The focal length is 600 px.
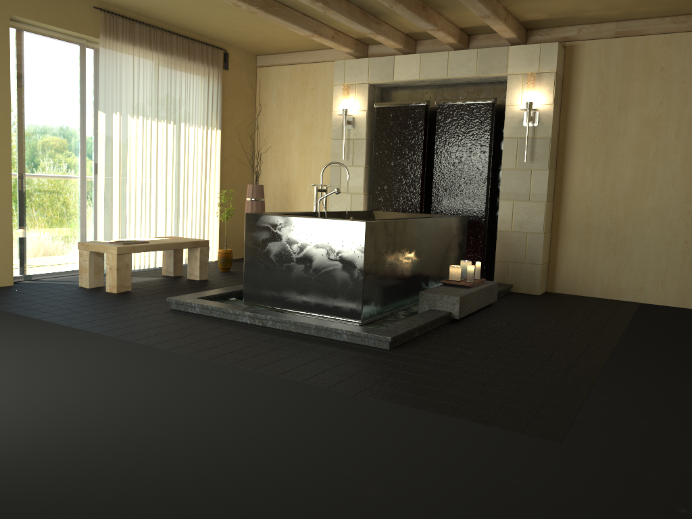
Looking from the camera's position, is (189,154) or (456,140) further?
(189,154)

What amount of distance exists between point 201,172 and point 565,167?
407 cm

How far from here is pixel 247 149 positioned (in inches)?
309

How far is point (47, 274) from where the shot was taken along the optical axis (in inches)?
226

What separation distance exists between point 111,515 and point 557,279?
5.25 meters

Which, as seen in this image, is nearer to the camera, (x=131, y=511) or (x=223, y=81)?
(x=131, y=511)

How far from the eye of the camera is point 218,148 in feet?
24.0

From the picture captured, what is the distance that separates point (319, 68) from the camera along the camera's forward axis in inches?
290

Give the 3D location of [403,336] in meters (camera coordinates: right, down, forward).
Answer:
(0.36, 0.55, 3.83)

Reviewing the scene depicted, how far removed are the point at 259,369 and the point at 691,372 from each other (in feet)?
8.04

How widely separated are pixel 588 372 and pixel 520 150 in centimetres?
308

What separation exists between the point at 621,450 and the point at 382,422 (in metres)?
0.93

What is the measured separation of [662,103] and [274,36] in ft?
13.4

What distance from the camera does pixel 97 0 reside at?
5.72 metres

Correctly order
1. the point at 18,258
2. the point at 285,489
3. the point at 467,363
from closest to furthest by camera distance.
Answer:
the point at 285,489
the point at 467,363
the point at 18,258

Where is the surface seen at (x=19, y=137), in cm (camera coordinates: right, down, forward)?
(-294, -101, 539)

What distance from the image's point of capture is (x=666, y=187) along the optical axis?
18.3 feet

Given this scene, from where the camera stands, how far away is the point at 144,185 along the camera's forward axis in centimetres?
640

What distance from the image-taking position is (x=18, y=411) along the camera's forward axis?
246cm

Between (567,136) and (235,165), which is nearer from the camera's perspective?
(567,136)

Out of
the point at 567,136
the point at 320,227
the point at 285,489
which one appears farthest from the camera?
the point at 567,136

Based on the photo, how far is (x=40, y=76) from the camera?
551cm

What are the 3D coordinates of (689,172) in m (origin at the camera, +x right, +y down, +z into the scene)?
(3.14, -0.71, 5.47)
